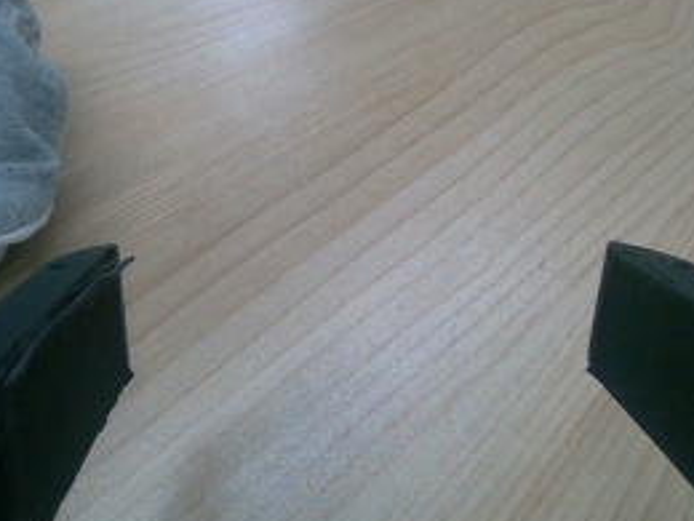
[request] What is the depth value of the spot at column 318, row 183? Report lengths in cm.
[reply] 18.0 cm, roughly.
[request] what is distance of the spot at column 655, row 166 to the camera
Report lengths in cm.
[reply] About 19.1 cm from the camera.
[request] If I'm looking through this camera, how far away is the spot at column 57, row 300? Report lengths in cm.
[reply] About 7.5 cm.
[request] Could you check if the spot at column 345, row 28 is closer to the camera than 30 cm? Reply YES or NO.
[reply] YES
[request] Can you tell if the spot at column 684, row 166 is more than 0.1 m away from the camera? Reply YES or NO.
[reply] YES
